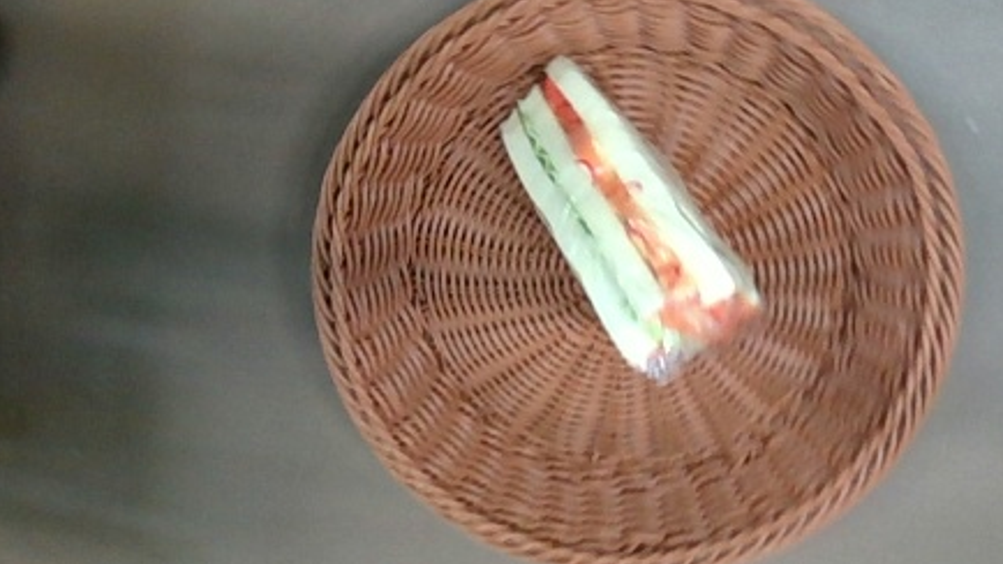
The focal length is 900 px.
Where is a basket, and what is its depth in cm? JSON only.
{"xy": [433, 357], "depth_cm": 47.3}
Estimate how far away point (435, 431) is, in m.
0.46
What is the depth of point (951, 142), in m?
0.43
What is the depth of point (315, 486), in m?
0.52
